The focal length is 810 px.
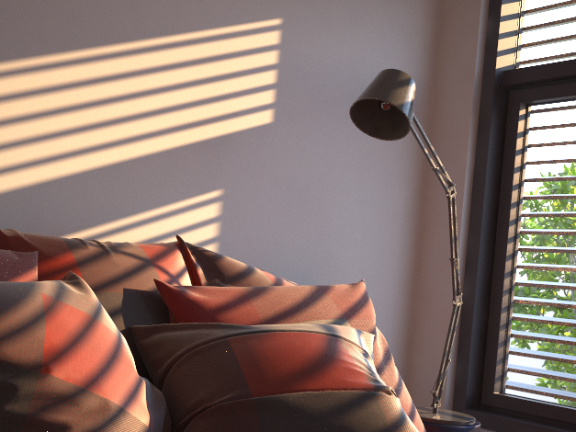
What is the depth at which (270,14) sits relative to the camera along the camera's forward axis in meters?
2.97

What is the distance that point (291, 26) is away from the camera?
3.03 metres

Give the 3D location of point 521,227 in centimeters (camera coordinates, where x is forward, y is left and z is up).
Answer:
(338, -94, -5)

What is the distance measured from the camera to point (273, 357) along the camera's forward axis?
180 cm

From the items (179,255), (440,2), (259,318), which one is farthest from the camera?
(440,2)

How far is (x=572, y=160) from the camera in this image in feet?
10.7

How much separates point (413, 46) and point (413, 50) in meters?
0.01

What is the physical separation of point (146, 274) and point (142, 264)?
0.04 metres

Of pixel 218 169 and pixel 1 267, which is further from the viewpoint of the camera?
pixel 218 169

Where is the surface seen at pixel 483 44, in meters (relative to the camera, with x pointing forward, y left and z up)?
(3.47, -0.79, 0.70)

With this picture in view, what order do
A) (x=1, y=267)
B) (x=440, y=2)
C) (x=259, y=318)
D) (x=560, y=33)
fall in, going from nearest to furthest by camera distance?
(x=1, y=267) < (x=259, y=318) < (x=560, y=33) < (x=440, y=2)

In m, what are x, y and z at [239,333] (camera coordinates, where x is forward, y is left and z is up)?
(1.90, 0.11, -0.28)

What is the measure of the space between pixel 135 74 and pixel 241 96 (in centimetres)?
43

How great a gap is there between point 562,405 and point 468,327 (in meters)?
0.46

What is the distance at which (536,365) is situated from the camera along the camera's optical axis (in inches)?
128

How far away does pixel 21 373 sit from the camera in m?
1.46

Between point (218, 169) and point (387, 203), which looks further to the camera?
point (387, 203)

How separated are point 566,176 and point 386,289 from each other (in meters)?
0.81

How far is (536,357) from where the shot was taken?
10.7 ft

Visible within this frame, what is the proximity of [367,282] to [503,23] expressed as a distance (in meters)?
1.19

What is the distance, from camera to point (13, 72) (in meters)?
2.33

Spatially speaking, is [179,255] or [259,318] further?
[179,255]

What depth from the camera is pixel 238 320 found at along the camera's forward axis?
84.5 inches
